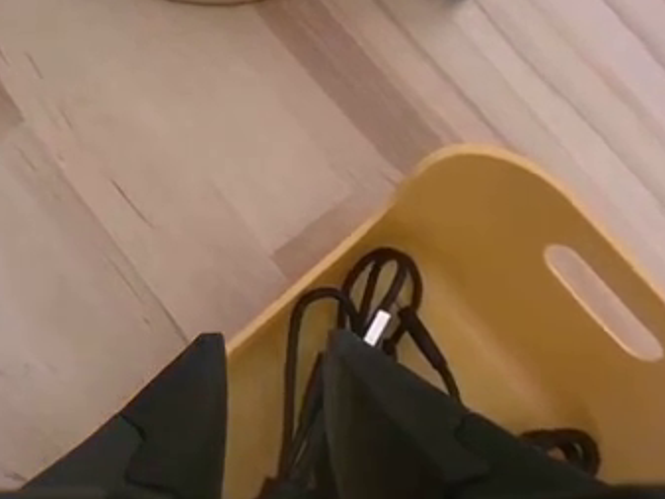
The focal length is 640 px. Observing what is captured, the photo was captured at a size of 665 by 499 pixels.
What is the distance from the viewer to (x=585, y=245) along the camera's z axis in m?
0.213

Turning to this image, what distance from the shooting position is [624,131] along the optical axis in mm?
319

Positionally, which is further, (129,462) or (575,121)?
(575,121)

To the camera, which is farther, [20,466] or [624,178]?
[624,178]

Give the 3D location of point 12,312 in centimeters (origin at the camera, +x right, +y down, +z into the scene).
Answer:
(-12.2, 2.4, 22.8)

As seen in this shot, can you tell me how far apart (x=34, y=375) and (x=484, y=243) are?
171 mm

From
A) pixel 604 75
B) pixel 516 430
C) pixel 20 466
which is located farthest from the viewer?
pixel 604 75

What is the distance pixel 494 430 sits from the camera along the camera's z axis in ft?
0.247

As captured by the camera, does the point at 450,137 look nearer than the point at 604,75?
Yes

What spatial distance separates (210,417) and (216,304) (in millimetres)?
180

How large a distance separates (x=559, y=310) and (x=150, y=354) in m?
0.148

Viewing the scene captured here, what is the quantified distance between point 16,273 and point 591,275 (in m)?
0.207

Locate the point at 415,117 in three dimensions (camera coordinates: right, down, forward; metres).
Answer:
(0.035, -0.058, 0.292)

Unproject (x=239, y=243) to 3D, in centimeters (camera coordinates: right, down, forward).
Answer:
(-3.8, -0.2, 25.8)

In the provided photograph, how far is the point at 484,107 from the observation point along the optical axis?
0.992ft

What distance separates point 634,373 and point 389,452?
17.8 centimetres

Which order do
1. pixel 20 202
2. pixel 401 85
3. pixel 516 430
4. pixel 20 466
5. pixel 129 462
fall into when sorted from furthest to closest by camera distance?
pixel 401 85
pixel 516 430
pixel 20 202
pixel 20 466
pixel 129 462

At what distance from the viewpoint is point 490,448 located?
70 millimetres

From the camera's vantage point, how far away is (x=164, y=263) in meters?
0.248

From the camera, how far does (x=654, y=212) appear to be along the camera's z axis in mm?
314

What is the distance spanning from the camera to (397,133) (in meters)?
0.288

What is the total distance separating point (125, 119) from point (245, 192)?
5.9 cm

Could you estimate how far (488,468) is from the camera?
2.60 inches
